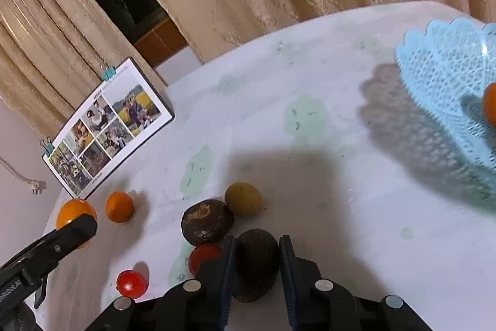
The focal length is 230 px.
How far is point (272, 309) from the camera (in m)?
0.121
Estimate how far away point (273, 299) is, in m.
0.125
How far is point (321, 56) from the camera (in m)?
0.267
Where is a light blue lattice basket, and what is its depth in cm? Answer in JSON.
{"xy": [434, 77], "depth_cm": 12.9}
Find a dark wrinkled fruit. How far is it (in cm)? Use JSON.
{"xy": [206, 220], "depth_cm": 15.9}
